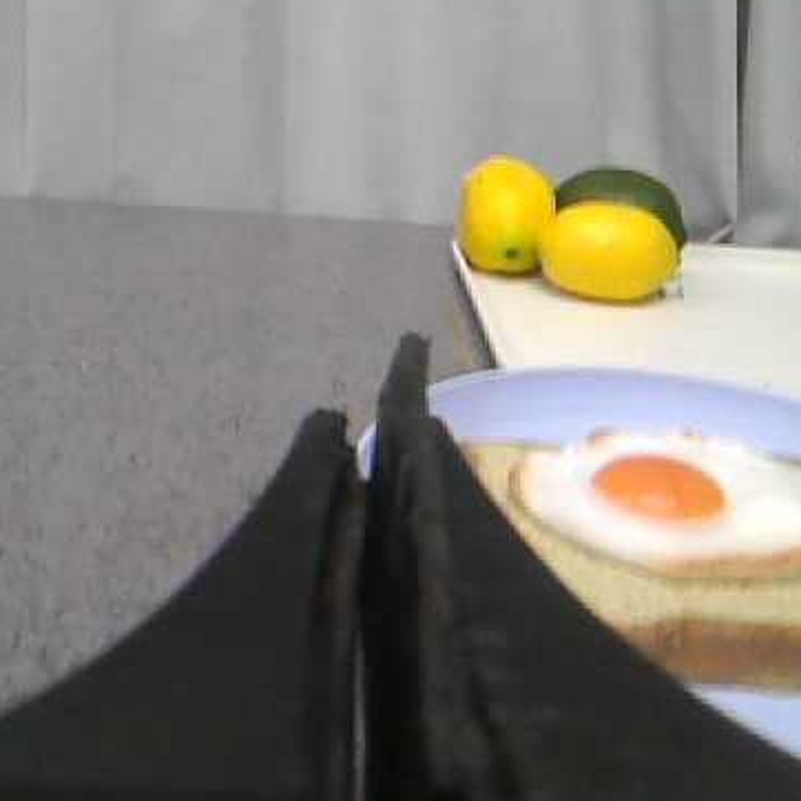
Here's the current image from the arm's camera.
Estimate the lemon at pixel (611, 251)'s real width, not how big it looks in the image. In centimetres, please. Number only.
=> 7.9
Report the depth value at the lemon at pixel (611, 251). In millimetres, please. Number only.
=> 621
